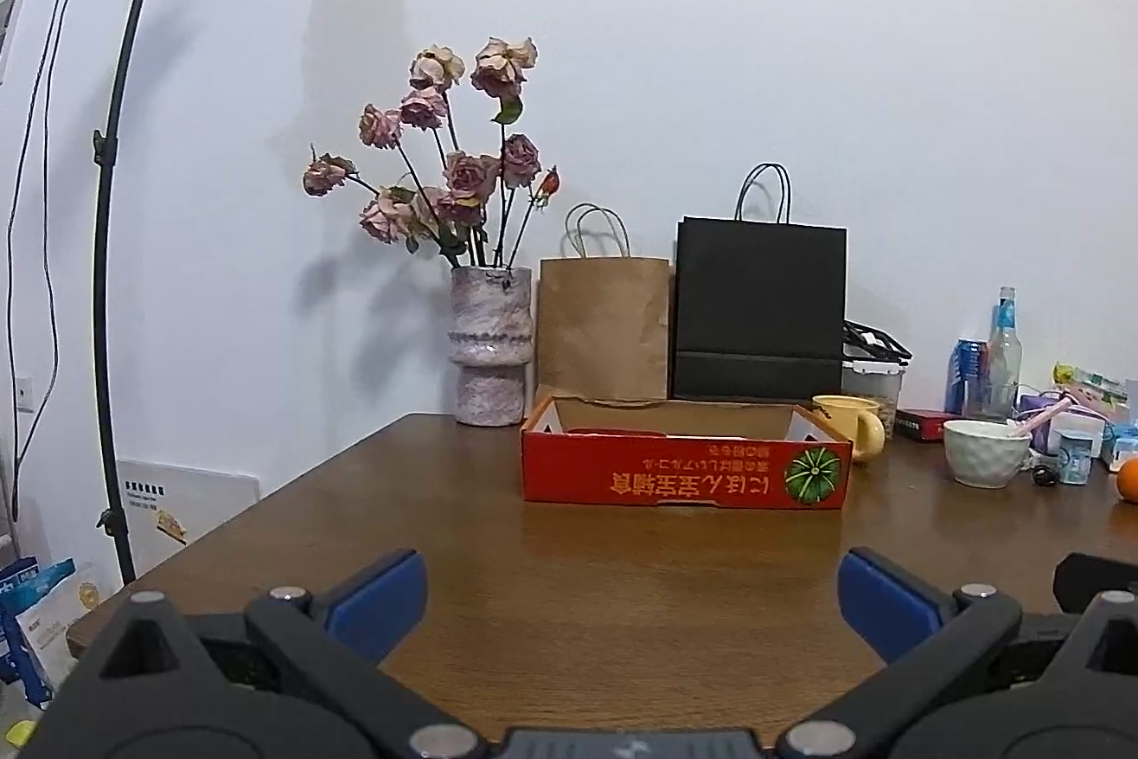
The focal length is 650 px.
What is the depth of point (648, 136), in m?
0.992
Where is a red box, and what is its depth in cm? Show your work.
Position in the image: (732, 455)
Opposite edges: (522, 448), (849, 460)
Apparent size = sqrt((849 - 522)^2 + (460 - 448)^2) = 327 px
Physical size: about 32.1 cm
Depth = focal length * physical size / apparent size = 650 * 32.1 / 327 = 63.8 cm
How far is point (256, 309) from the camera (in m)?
1.041
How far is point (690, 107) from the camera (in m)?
0.983
